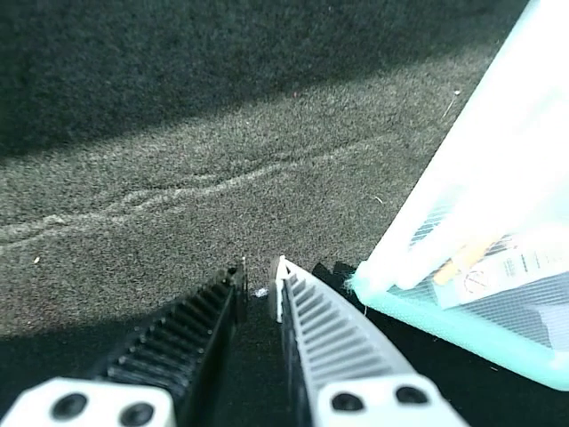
Taking the spot at (86, 412) as the reference, how far behind it is the dark cloth at pixel (178, 134) in depth? I need it in cm. Just the number.
Answer:
8.9
How far does the spot at (204, 29) lie from the point of view of this shot? I need it in cm. Just the number.
Answer:
14.6
Give the 3D distance separating the spot at (104, 78) and the dark cloth at pixel (178, 134). I need it in cm. Just the number.
Answer:
3.3
Next: the spot at (104, 78) or the spot at (512, 382), which is closer to the camera?
Answer:
spot at (104, 78)
Depth-wise, which is further back, the spot at (90, 358) or the spot at (33, 147)?
Answer:
spot at (90, 358)
Estimate depth: the spot at (343, 120). I need it in cm. Just the number.
Answer:
15.6
